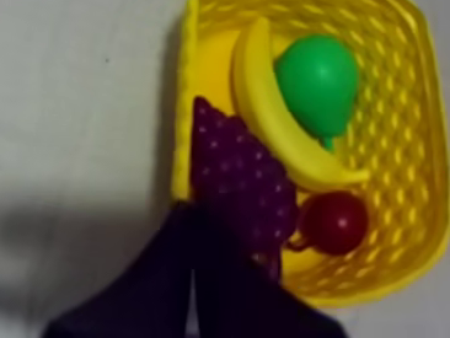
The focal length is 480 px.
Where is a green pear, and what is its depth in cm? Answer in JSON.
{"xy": [317, 82], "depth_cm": 32.8}
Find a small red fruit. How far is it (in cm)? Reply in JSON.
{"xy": [335, 223], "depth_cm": 30.2}
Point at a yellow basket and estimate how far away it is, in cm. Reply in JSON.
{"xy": [400, 16], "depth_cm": 32.0}
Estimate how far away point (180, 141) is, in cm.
22.3
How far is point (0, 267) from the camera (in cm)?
27.4
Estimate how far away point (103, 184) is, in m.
0.311
